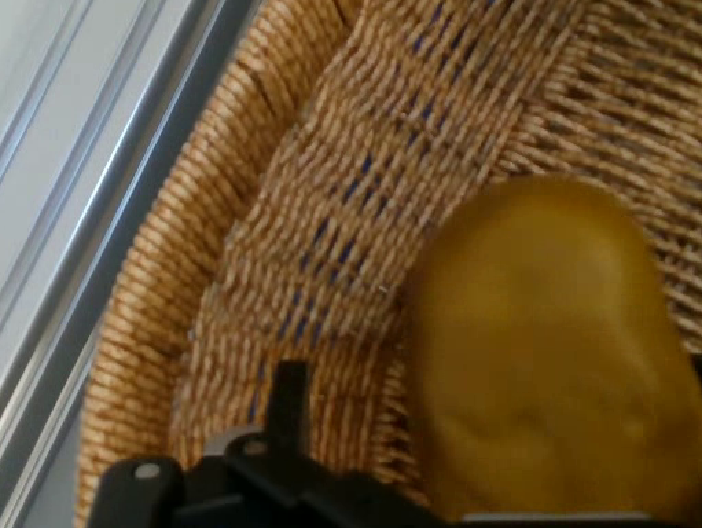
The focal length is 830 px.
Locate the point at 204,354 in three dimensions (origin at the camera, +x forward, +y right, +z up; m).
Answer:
(0.193, -0.034, -0.021)

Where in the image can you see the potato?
(555, 349)

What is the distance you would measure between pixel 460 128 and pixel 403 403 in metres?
0.076

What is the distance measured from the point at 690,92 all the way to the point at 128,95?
0.190 meters

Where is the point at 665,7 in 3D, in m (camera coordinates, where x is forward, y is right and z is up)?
(0.221, 0.083, 0.068)

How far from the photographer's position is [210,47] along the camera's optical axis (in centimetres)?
30.9

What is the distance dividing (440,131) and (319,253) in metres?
0.047

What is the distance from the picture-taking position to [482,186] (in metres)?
0.226

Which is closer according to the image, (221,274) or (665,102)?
(221,274)

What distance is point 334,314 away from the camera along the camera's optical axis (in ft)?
0.721

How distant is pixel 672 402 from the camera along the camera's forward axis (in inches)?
5.76

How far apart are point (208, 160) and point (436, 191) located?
0.073 metres

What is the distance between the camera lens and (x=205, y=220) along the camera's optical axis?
18.1cm

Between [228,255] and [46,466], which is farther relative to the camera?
[46,466]

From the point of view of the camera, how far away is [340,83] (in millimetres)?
200

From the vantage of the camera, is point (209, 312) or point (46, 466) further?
point (46, 466)

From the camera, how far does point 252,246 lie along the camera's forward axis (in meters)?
0.198

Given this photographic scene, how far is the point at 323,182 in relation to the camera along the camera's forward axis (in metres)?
0.209
